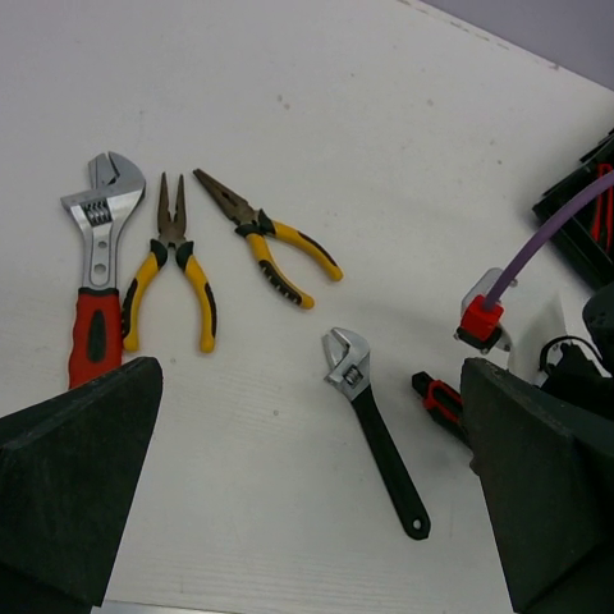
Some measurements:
1. Suppose a robot must pull the red-handled wrench at column 100, row 210, not push it, so it ends up further off-centre in the image. Which side of the red-handled wrench at column 100, row 210 should the gripper hold, right or left?
Left
2. To check whether a tray fits between them, you run a ruler from the red-handled wrench at column 100, row 210 toward the silver wrench at column 347, row 348. Which way in the picture does it point, left or right?
Right
3. Compared with the silver wrench at column 347, row 348, does the red-handled wrench at column 100, row 210 have more room between it and the photo's top edge?
No
